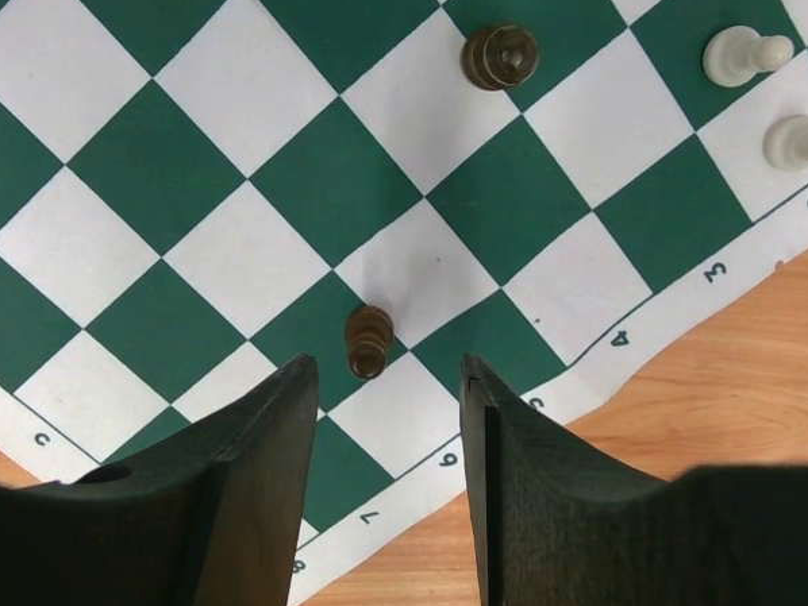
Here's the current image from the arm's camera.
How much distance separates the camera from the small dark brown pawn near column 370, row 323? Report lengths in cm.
The camera is 18.0 cm from the small dark brown pawn near column 370, row 323.
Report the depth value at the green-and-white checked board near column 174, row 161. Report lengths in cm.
About 16.9 cm from the camera.
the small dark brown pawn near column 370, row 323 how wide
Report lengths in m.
roughly 0.014 m
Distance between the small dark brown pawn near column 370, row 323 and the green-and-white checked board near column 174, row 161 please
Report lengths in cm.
approx 7.5 cm
